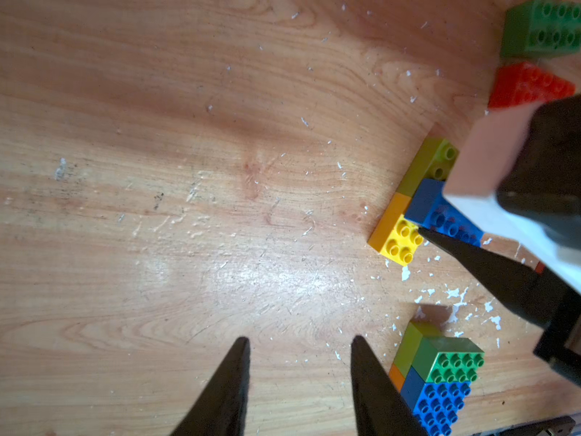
Measured from the camera, the farther of pixel (301,293) and pixel (66,121) is pixel (301,293).
The depth at pixel (234,371) is 7.8cm.
Between pixel (104,143) and pixel (285,302), the one closer to the camera is pixel (104,143).
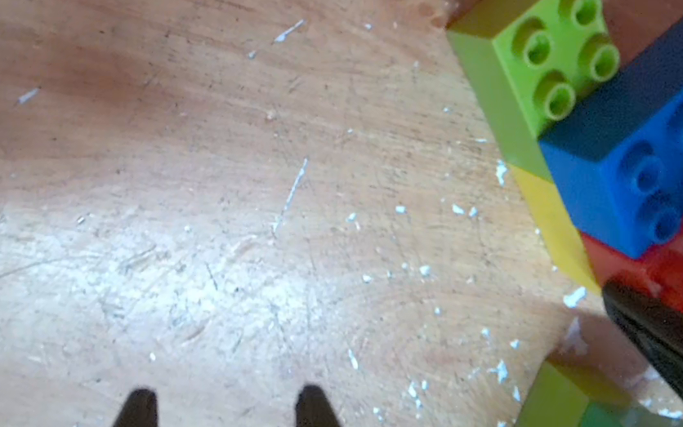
Measured from the camera, the farther of pixel (238,355) and pixel (58,190) is pixel (238,355).
The depth at pixel (87,0) is 11.3cm.
Between pixel (541,316) and pixel (71,273), the one closer to the camera is pixel (71,273).
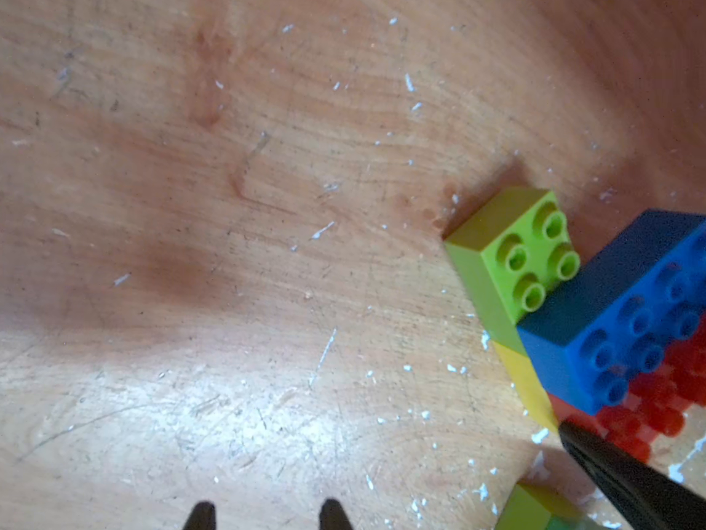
Measured from the camera, the farther of pixel (130,457) and pixel (560,272) is pixel (560,272).
The depth at pixel (289,336) is 14.3cm.
Between pixel (363,482) and pixel (131,45), the one closer to the camera is pixel (131,45).
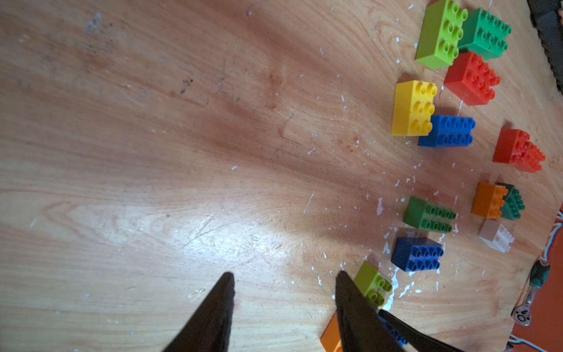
Measured from the camera, the farther of pixel (148,329) and pixel (402,113) is pixel (402,113).
The depth at pixel (461,216) is 30.0cm.
Between pixel (317,178) and pixel (489,164), the one closer to the camera is pixel (317,178).
